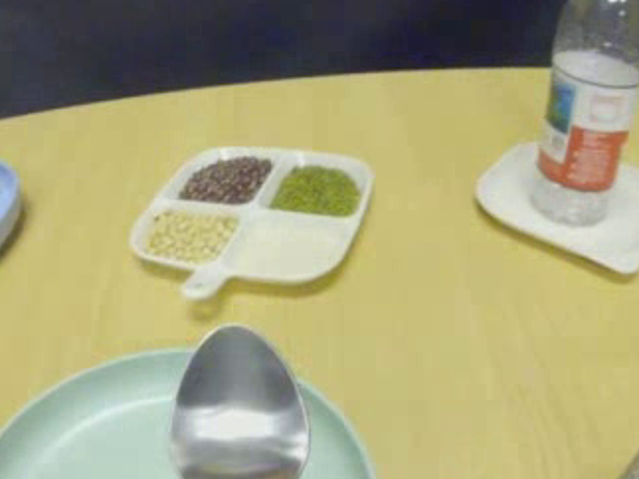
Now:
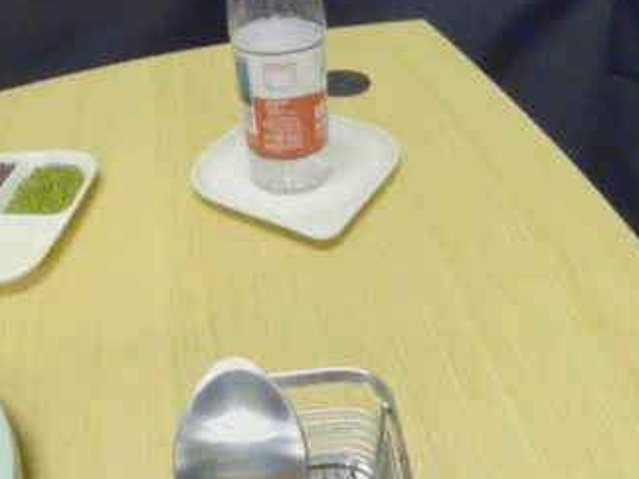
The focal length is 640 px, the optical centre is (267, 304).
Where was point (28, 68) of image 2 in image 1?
[236, 68]
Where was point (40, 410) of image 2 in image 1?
[355, 422]
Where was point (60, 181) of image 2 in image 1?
[331, 184]
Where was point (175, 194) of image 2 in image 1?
[456, 213]
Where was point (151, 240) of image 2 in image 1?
[445, 256]
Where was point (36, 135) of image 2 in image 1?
[277, 135]
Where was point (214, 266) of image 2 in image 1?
[517, 289]
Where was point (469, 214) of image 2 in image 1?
out of view
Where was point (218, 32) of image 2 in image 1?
[430, 56]
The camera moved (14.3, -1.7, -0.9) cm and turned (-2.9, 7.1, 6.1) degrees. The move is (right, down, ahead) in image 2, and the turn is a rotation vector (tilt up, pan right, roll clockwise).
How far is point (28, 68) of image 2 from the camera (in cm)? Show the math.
In image 1: (236, 68)
Lens distortion: too large to triangulate
Depth by eye ≈ 74.7 cm
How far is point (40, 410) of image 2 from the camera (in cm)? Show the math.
In image 1: (355, 422)
Lens distortion: too large to triangulate
Depth by eye ≈ 33.9 cm
